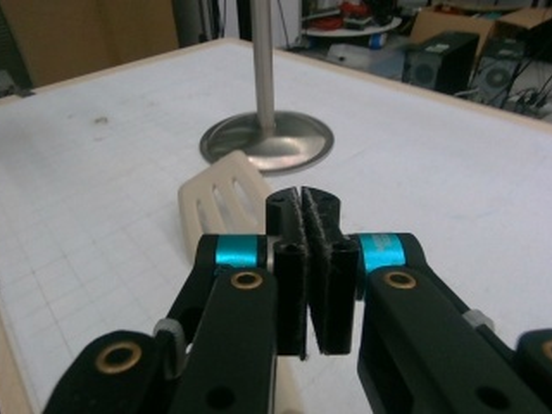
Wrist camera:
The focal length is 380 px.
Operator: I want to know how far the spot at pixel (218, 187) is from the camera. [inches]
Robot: 12
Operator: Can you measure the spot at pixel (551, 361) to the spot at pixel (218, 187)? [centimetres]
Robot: 26
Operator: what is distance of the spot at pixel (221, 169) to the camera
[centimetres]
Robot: 30
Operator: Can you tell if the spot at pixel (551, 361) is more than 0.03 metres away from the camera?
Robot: Yes
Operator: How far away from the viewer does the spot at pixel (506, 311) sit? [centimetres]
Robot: 24
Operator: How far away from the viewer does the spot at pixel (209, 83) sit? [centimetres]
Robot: 57
